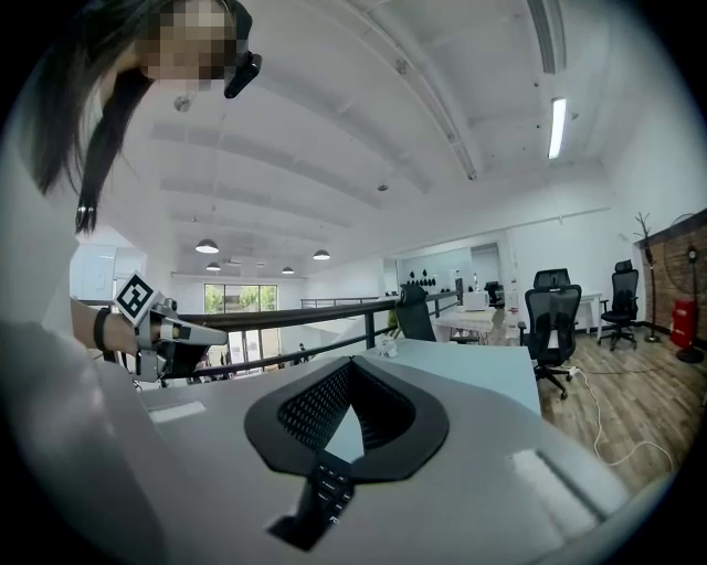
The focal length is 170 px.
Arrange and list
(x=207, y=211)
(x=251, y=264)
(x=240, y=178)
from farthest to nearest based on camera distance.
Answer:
(x=251, y=264), (x=207, y=211), (x=240, y=178)

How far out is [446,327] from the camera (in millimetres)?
1826

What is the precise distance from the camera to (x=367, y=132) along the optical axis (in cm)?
220.4

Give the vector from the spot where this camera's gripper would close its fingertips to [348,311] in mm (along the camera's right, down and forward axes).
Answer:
(-32, 162, 891)

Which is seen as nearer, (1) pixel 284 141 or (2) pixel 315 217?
(1) pixel 284 141

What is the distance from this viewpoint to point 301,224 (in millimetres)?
4881

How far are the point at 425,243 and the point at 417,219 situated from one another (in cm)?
69.6

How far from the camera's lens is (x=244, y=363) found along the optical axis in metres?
0.60

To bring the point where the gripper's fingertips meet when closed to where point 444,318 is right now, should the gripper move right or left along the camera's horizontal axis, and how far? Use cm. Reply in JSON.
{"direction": "right", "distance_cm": 105.0}

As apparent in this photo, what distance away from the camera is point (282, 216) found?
14.316 ft

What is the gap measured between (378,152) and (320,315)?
2.92 metres

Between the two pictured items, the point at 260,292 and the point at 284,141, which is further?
the point at 260,292

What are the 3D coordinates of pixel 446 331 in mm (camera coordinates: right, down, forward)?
(1114, 671, 1815)

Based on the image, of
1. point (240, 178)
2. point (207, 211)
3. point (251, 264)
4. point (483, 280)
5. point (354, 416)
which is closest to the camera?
point (354, 416)

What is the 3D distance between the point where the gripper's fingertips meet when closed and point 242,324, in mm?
697

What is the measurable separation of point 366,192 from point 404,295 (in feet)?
11.55

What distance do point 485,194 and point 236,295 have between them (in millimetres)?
8499

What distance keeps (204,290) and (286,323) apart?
7293mm

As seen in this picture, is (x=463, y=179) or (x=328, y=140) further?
(x=463, y=179)

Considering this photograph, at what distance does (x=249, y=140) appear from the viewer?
6.897ft

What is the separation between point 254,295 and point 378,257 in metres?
5.26

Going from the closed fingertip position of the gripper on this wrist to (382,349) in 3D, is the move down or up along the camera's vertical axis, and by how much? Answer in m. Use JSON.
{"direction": "down", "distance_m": 0.318}

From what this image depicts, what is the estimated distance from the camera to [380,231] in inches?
187.33

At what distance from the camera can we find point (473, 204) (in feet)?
9.45

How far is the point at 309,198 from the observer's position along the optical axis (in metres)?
3.90

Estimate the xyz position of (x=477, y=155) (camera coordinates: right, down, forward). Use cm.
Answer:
(223.2, -221.0, 220.5)

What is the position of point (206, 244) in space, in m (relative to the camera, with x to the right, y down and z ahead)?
(-3.051, -0.657, 2.711)
